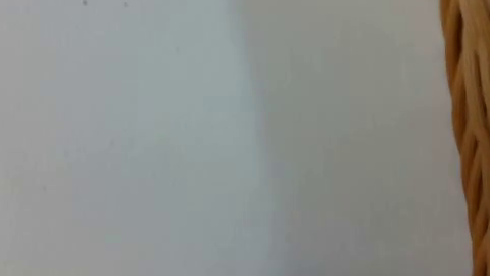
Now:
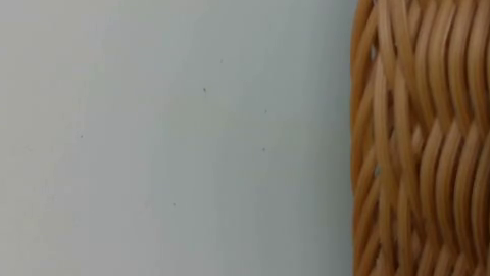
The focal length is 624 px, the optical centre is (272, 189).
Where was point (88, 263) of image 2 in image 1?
out of view
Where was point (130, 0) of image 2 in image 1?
out of view
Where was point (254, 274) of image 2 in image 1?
out of view
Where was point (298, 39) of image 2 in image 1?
out of view
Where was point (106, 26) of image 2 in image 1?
out of view
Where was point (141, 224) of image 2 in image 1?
out of view
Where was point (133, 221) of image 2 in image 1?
out of view
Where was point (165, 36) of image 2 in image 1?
out of view
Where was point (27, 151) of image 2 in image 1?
out of view
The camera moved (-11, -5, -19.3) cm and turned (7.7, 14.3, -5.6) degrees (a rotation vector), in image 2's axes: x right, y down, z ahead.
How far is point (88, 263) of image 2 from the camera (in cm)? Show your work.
Match in image 1: out of view, so can't triangulate
Estimated depth ≈ 22.9 cm
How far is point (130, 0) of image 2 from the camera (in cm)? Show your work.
Match in image 1: out of view, so can't triangulate
Estimated depth ≈ 23.0 cm
